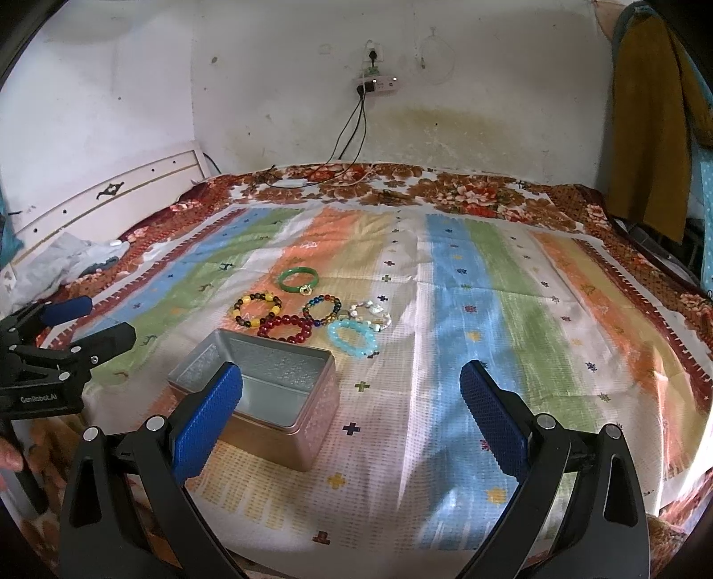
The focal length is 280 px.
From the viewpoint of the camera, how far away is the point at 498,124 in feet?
2.916

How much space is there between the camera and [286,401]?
0.888 ft

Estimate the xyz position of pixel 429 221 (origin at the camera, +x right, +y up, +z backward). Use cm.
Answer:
(21.1, 20.1, -74.9)

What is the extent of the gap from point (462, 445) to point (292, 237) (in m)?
0.581

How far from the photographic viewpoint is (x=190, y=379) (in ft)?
0.766

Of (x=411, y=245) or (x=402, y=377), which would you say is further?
(x=411, y=245)

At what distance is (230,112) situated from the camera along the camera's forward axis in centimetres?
106.9

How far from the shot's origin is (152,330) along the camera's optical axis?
0.360m

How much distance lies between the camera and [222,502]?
0.543ft

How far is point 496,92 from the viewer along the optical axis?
0.810m

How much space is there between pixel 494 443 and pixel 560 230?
99.4 centimetres

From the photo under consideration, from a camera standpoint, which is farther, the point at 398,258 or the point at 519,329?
the point at 398,258

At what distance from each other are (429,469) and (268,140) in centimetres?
138.2

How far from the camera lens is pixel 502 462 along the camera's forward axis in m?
0.067

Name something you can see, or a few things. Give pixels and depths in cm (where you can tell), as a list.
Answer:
- red bead bracelet (285, 328)
- jade bangle (299, 279)
- tin (263, 392): 28.1 cm

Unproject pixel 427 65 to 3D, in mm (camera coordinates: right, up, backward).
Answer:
(298, 936, -813)

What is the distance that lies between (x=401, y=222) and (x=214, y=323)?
1.774 ft

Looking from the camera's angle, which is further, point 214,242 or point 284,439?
point 214,242
